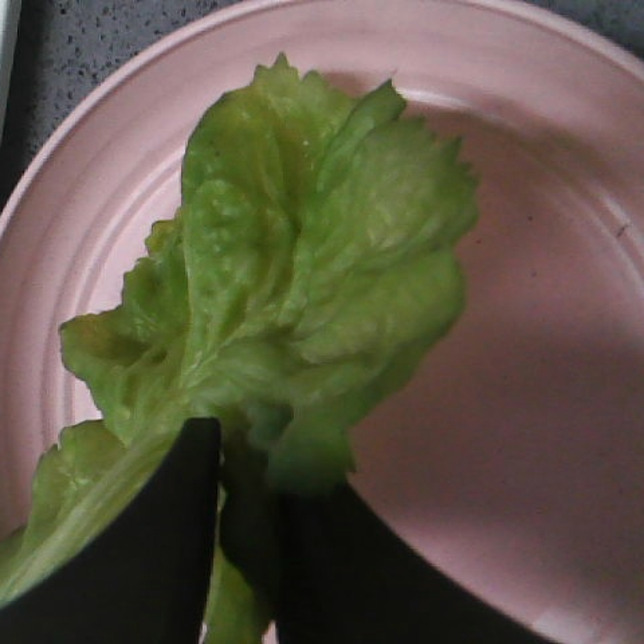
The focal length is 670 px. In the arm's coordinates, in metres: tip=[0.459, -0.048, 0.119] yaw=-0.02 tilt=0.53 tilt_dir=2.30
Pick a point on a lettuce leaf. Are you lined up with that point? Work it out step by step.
Lettuce leaf: pixel (295, 291)
Going straight down, the gripper lands at: (246, 469)
Gap right in the picture ≈ 0.006 m
Gap up in the picture ≈ 0.032 m
Picture right, in the arm's axes = (cos(yaw), sin(yaw)) = (cos(-0.02), sin(-0.02)) = (1.000, -0.020)
Picture up, in the arm's axes = (-sin(yaw), cos(yaw)) = (0.020, 1.000)
Move = gap right · picture right + gap up · picture up = 0.006 · (1.000, -0.020) + 0.032 · (0.020, 1.000) = (0.007, 0.032) m
Target = tip + move = (0.459, -0.048) + (0.007, 0.032) = (0.466, -0.016) m
Length of the move = √(0.007² + 0.032²) = 0.033 m
Lined up (within 0.02 m)? 0.033 ≥ 0.02, so no
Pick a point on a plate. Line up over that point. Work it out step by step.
Plate: pixel (519, 463)
Going straight down, the gripper lands at: (246, 469)
Gap right in the picture ≈ 0.047 m
Gap up in the picture ≈ -0.006 m
Picture right, in the arm's axes = (cos(yaw), sin(yaw)) = (cos(-0.02), sin(-0.02)) = (1.000, -0.020)
Picture up, in the arm's axes = (-sin(yaw), cos(yaw)) = (0.020, 1.000)
Move = gap right · picture right + gap up · picture up = 0.047 · (1.000, -0.020) + (-0.006) · (0.020, 1.000) = (0.047, -0.007) m
Target = tip + move = (0.459, -0.048) + (0.047, -0.007) = (0.506, -0.055) m
Length of the move = √(0.047² + (-0.007)²) = 0.048 m
Lined up before the move (within 0.02 m)? 0.048 ≥ 0.02, so no
